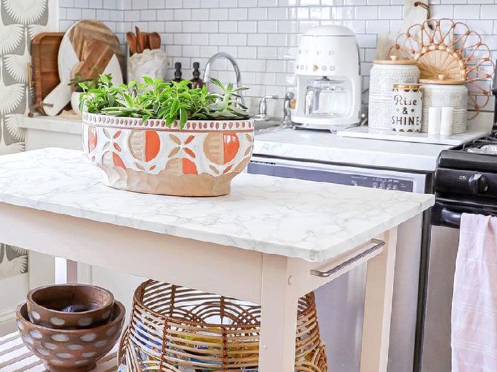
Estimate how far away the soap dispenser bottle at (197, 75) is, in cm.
372.2
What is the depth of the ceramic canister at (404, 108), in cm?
303.7
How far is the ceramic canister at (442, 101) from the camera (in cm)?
304.7
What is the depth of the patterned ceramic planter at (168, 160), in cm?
171.6
